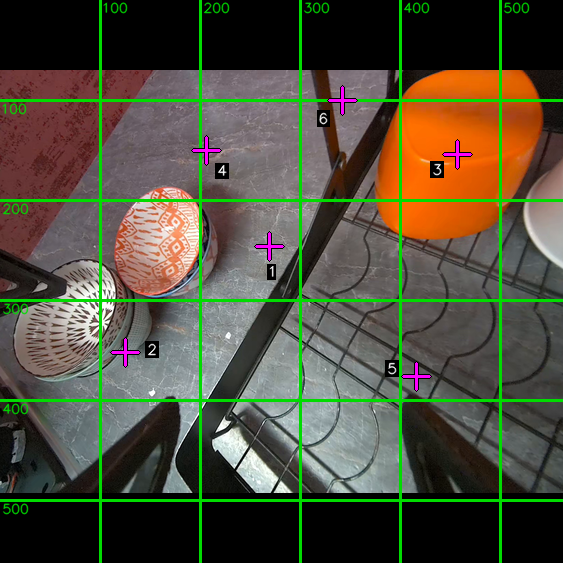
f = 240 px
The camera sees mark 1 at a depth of 30.0 centimeters.
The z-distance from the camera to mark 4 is 39.2 centimeters.
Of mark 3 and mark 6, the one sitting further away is mark 6.
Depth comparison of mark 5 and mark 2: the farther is mark 2.
